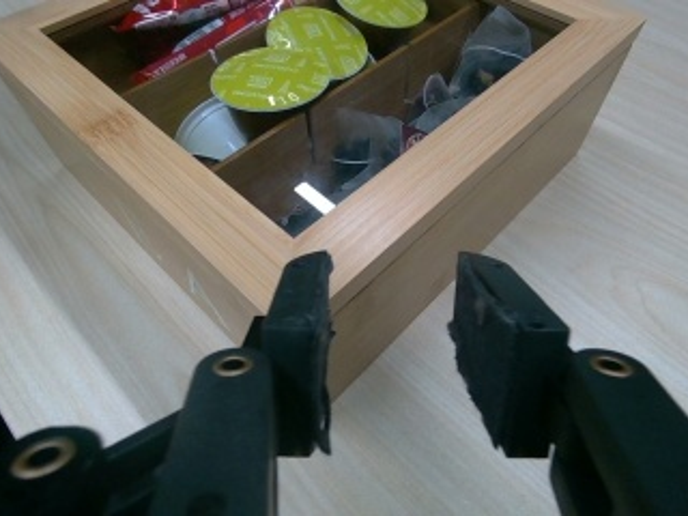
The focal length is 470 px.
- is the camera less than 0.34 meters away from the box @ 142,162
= Yes
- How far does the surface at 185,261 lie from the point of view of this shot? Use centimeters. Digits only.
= 17.5
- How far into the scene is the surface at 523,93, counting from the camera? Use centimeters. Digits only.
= 18.9
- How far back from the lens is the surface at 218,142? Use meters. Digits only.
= 0.227
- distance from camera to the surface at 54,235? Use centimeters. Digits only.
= 26.3
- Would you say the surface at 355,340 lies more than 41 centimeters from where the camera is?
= No
